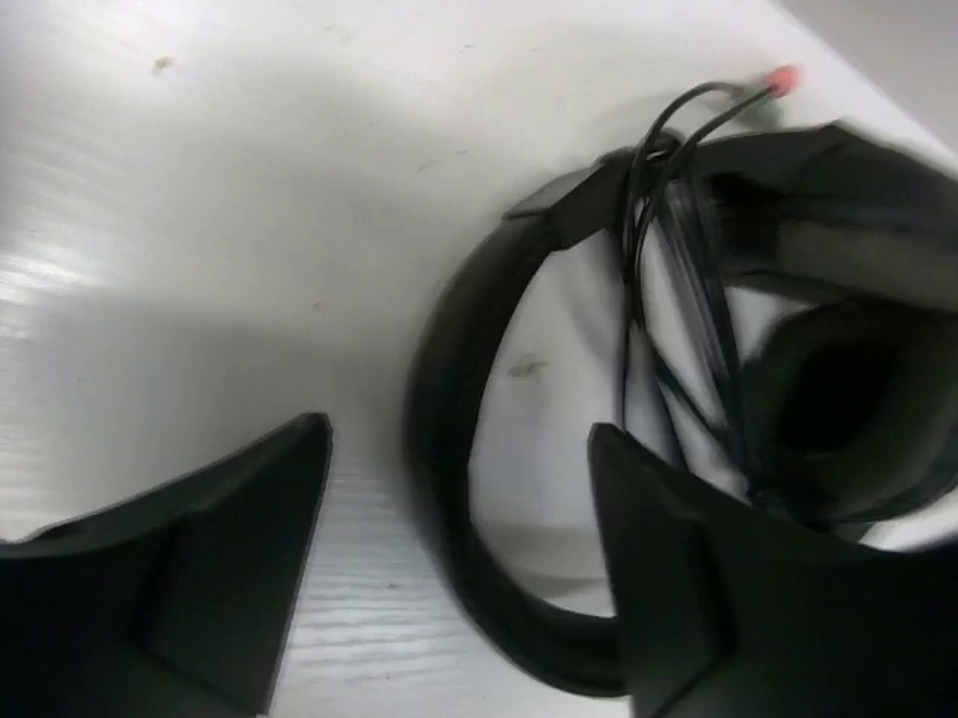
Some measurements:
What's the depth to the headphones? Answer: 147 mm
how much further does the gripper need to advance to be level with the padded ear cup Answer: 27 mm
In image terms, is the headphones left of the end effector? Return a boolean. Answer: false
